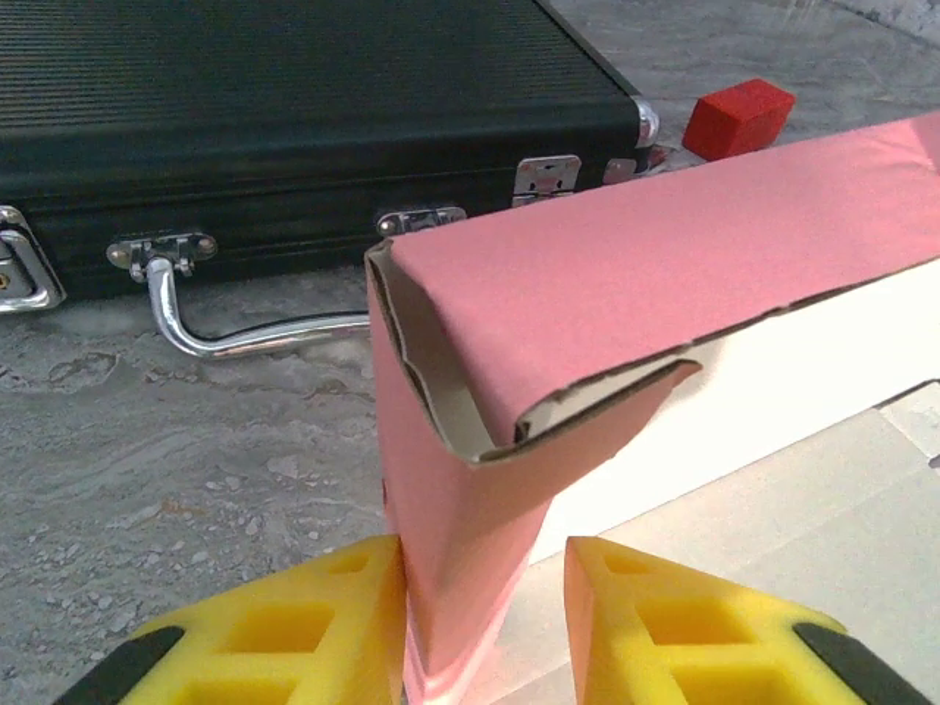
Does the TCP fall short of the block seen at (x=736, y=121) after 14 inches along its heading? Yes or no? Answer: No.
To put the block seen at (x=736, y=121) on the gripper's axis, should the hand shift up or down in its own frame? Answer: Up.
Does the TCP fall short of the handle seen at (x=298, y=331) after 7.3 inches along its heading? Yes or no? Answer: No.
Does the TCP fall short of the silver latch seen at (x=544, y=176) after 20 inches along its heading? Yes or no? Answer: No.
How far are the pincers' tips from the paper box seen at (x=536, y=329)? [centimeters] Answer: 5.2 centimeters.
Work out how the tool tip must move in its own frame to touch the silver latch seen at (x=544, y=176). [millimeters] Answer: 23 millimeters to the right / 36 millimeters up / 167 millimeters forward.
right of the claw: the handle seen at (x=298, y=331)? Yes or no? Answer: No.
